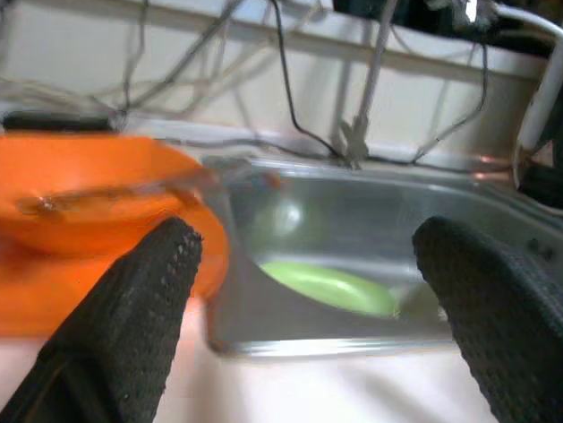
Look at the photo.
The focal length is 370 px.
Q: is the camera less than 9.3 in away from the spot at pixel (259, 17)
(Y/N)
A: N
Q: From the camera's point of view, is the spot at pixel (114, 325) or the spot at pixel (192, 374) farther away? Tell me briefly.
A: Probably the spot at pixel (192, 374).
Q: Would you say the spot at pixel (224, 56) is behind the spot at pixel (439, 110), depth-wise, from the camera's view? (Y/N)
A: N
Q: What distance separates the spot at pixel (372, 56) from the camera? Answer in a sentence.
A: The camera is 23.1 in from the spot at pixel (372, 56).
Q: What's the z-distance of the spot at pixel (536, 329) from the camera? Tell me briefly.
A: Roughly 2.4 in from the viewpoint.
Q: How far is the spot at pixel (114, 325) from the spot at pixel (372, 56)? Answer in a sentence.
A: The distance is about 24.3 in.
